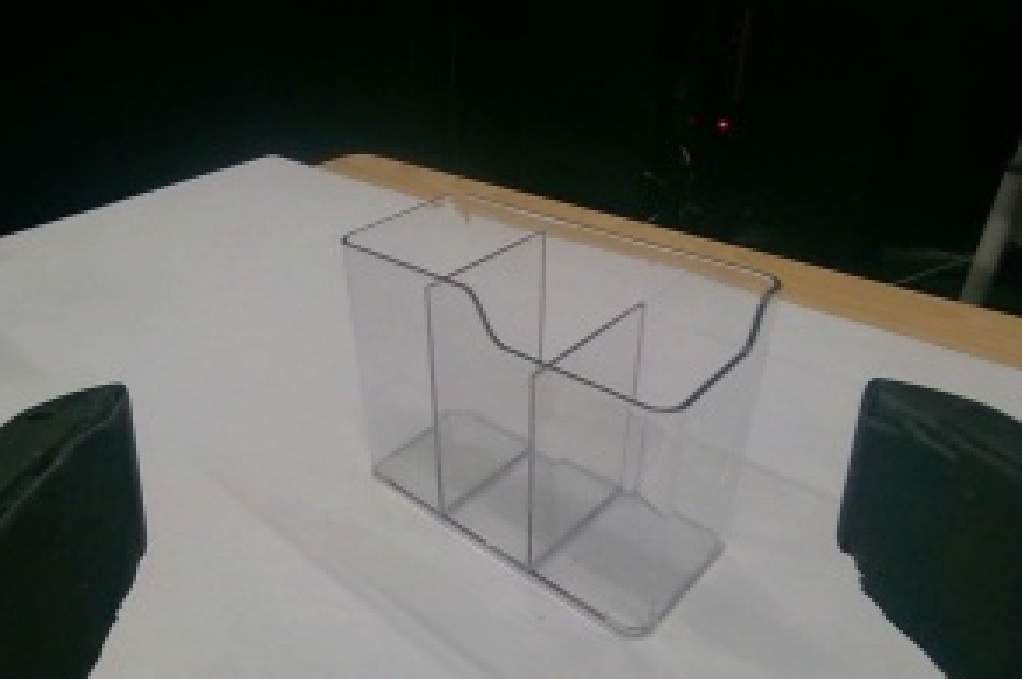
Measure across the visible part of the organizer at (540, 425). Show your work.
Actual span ≈ 11.4 cm
Edge pixels: (492, 547), (575, 225)
Apparent span = √((575 − 492)² + (547 − 225)²) = 333 px
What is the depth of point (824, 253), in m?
1.774
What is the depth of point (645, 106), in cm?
160.5
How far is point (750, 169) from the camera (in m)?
2.041
